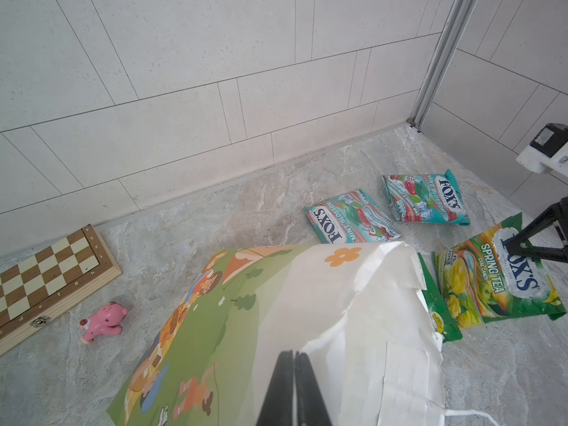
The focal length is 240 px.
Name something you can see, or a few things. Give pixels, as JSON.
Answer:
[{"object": "tall white paper bag", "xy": [328, 295]}]

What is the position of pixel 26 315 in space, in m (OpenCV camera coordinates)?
(-0.392, 0.145, 0.363)

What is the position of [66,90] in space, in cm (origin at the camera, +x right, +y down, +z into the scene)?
(-32.5, -17.1, 37.5)

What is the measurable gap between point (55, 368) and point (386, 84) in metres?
0.840

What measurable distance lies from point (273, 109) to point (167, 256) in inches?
14.15

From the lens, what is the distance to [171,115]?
0.458 meters

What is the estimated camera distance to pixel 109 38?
359mm

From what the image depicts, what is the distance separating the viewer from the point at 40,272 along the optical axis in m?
0.407

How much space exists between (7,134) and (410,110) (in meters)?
0.887

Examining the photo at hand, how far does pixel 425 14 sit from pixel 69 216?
85.6 centimetres

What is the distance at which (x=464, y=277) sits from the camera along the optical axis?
345 mm

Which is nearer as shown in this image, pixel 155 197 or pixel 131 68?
pixel 131 68

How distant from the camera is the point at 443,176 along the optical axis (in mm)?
515

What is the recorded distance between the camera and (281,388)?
0.227ft

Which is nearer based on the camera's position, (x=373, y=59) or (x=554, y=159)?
(x=554, y=159)

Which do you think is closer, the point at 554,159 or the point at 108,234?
the point at 554,159

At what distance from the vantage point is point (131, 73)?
1.295 ft

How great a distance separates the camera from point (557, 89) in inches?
17.95
